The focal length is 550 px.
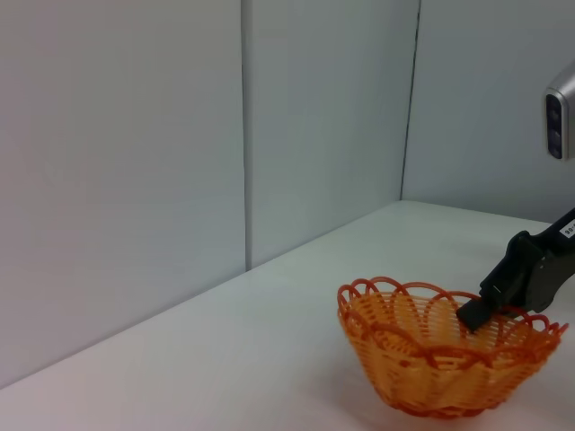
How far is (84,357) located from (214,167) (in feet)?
0.687

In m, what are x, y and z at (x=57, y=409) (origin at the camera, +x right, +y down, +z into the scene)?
(-0.149, 0.128, 0.368)

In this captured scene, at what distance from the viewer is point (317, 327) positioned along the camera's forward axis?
0.484 metres

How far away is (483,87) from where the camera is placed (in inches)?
31.96

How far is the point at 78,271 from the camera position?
1.414ft

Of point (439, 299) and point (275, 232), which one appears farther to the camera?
point (275, 232)

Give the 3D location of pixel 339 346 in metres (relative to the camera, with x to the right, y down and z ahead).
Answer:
(0.048, 0.106, 0.454)

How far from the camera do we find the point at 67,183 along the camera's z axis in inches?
16.13

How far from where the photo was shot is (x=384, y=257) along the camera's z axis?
2.159ft

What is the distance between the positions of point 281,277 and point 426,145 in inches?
16.24

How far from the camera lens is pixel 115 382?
0.399m

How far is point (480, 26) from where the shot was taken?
31.35 inches

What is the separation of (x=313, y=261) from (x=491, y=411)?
29.4cm

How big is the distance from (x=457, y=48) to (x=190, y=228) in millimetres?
528

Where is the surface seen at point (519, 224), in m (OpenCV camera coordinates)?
(0.344, 0.009, 0.796)

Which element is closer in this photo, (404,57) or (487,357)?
(487,357)

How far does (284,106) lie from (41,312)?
0.330 meters

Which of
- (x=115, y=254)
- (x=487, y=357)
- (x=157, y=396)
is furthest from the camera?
(x=115, y=254)

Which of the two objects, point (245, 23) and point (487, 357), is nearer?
point (487, 357)

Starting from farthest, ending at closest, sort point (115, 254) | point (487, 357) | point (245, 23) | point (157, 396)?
point (245, 23) > point (115, 254) > point (157, 396) > point (487, 357)

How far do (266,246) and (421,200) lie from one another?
37.5cm

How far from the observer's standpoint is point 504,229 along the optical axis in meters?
0.777

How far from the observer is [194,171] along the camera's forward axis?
51.4 centimetres
